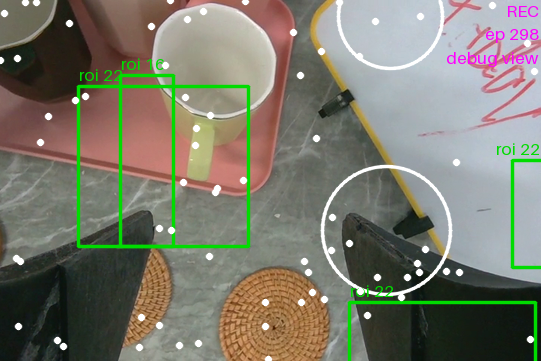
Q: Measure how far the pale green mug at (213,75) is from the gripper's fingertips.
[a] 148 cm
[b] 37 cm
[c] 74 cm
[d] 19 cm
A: [d]
